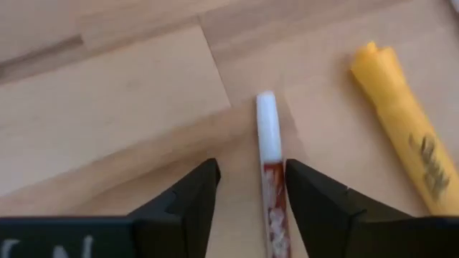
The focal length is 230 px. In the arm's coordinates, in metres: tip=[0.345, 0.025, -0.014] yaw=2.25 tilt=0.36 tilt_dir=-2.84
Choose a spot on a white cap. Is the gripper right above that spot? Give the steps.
White cap: pixel (270, 144)
Spot straight below the gripper: (252, 171)
Error right in the picture ≈ 0.004 m
Error up in the picture ≈ 0.013 m
Picture right, in the arm's axes = (cos(yaw), sin(yaw)) = (cos(2.25), sin(2.25)) = (-0.628, 0.778)
Picture up, in the arm's axes = (-sin(yaw), cos(yaw)) = (-0.778, -0.628)
Move = error right × picture right + error up × picture up = 0.004 × (-0.628, 0.778) + 0.013 × (-0.778, -0.628) = (-0.013, -0.005) m
Target = tip + move = (0.345, 0.025) + (-0.013, -0.005) = (0.332, 0.020) m
Length of the move = √((-0.013)² + (-0.005)²) = 0.014 m
Lined up (within 0.02 m)? 0.014 < 0.02, so yes
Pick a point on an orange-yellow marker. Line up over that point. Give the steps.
Orange-yellow marker: pixel (376, 70)
Spot straight below the gripper: (252, 171)
Error right in the picture ≈ 0.053 m
Error up in the picture ≈ 0.046 m
Picture right, in the arm's axes = (cos(yaw), sin(yaw)) = (cos(2.25), sin(2.25)) = (-0.628, 0.778)
Picture up, in the arm's axes = (-sin(yaw), cos(yaw)) = (-0.778, -0.628)
Move = error right × picture right + error up × picture up = 0.053 × (-0.628, 0.778) + 0.046 × (-0.778, -0.628) = (-0.069, 0.012) m
Target = tip + move = (0.345, 0.025) + (-0.069, 0.012) = (0.276, 0.037) m
Length of the move = √((-0.069)² + 0.012²) = 0.070 m
Lined up before moving (within 0.02 m)? 0.070 ≥ 0.02, so no
